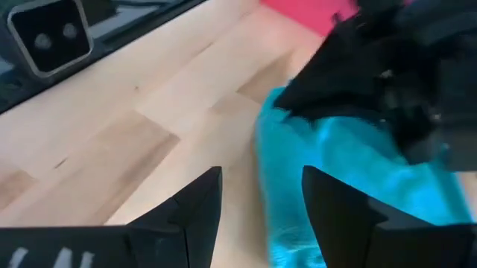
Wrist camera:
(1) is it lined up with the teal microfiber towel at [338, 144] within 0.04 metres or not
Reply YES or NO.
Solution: NO
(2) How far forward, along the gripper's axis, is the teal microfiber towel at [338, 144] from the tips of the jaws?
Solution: 7.5 centimetres
